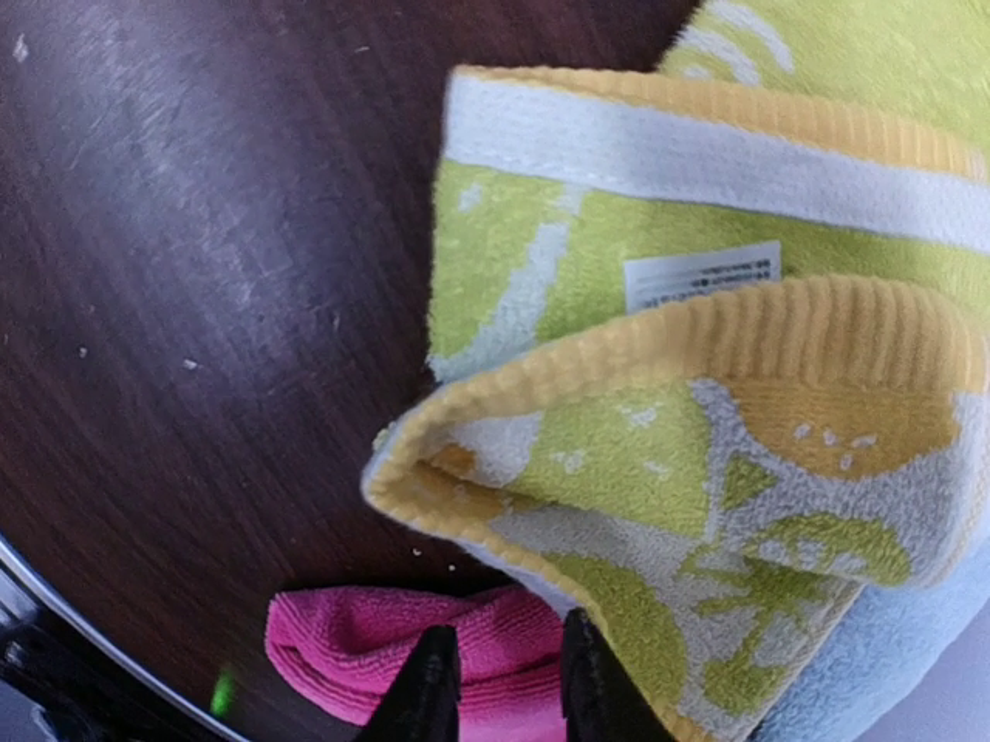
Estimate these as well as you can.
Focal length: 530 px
Would you say the light blue towel at (894, 633) is less than 8 in from the gripper's fingertips? Reply YES or NO.
YES

